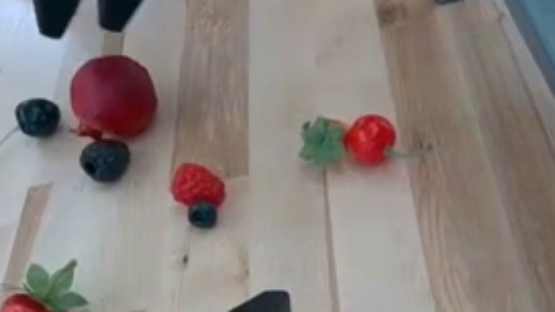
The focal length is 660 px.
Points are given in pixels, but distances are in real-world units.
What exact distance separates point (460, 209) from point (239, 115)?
6.01 inches

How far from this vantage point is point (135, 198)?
0.39 m

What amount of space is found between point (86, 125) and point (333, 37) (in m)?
0.16

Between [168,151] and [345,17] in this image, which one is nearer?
[168,151]

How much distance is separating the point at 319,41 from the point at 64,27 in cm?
14.7

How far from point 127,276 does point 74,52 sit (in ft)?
0.69

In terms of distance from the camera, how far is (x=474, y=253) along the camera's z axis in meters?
0.30

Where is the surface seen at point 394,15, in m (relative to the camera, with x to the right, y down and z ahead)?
(0.077, -0.091, 0.434)

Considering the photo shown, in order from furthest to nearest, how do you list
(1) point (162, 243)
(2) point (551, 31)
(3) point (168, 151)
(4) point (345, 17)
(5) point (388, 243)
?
(4) point (345, 17), (3) point (168, 151), (1) point (162, 243), (5) point (388, 243), (2) point (551, 31)

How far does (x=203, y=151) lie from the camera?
0.40 metres

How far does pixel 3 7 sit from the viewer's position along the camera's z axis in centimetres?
57.3

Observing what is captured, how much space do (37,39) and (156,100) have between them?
5.71 inches

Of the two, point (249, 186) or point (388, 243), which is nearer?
point (388, 243)

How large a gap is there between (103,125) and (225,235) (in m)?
0.11

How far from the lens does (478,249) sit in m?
0.30

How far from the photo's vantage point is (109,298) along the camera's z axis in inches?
13.62

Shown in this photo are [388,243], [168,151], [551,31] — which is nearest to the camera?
[551,31]

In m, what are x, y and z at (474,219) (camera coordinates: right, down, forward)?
(0.094, 0.030, 0.310)

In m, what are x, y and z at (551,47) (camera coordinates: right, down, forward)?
(0.078, -0.031, 0.182)

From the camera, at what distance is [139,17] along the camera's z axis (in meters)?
0.51

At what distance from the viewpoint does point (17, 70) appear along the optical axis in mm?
508

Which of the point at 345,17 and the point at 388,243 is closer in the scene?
the point at 388,243

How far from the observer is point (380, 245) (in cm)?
31.7
